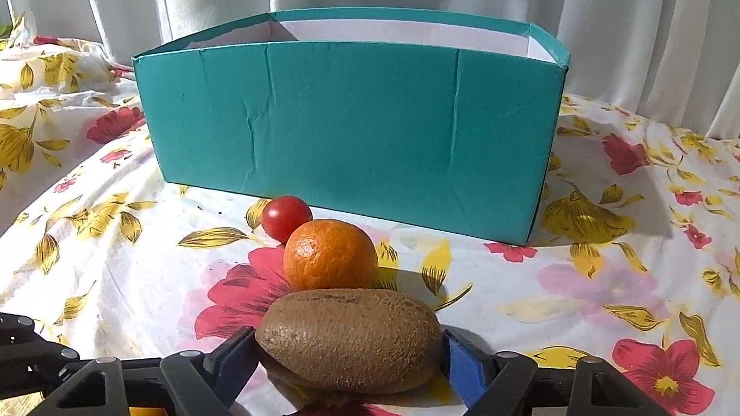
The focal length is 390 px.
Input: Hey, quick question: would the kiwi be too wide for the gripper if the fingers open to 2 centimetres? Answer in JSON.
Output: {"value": true}
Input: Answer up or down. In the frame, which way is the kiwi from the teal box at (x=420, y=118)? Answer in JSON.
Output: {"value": "down"}
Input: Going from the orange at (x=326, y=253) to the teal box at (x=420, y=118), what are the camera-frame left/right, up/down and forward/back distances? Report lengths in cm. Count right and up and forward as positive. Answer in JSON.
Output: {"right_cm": 4.5, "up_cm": 6.6, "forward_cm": 2.0}
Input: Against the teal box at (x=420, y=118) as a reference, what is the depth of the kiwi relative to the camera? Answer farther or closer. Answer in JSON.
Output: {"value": "closer"}
